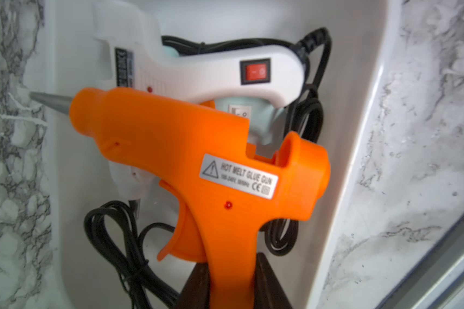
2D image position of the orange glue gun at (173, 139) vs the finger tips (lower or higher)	higher
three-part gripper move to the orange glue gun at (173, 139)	2.1 cm to the left, 6.4 cm up, 0.1 cm forward
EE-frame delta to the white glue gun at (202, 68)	1.3 cm to the left, 8.5 cm up, 3.5 cm forward
